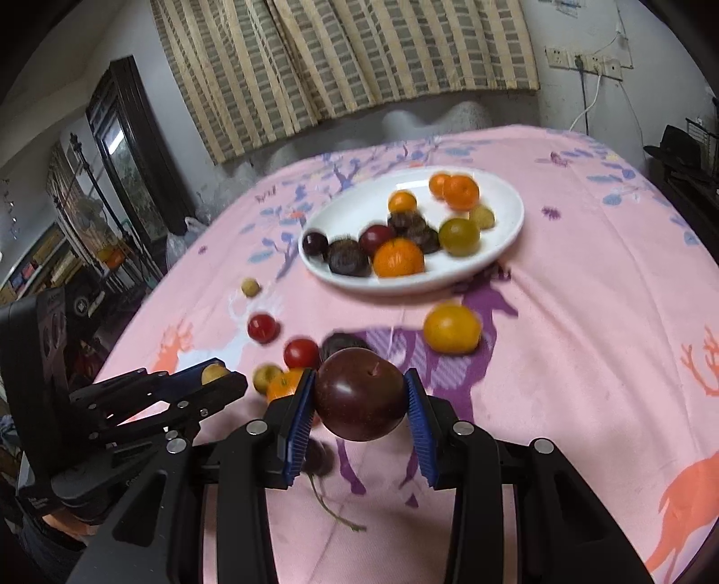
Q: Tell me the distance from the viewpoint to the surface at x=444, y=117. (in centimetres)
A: 81.0 cm.
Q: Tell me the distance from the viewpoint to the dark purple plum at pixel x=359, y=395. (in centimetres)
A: 10.0 cm.
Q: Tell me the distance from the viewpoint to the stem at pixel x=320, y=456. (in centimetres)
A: 16.1 cm.
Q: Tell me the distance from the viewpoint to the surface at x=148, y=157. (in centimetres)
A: 100.8 cm.
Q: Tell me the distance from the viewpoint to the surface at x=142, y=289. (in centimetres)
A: 207.4 cm.
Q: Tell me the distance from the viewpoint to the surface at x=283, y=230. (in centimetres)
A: 43.1 cm.
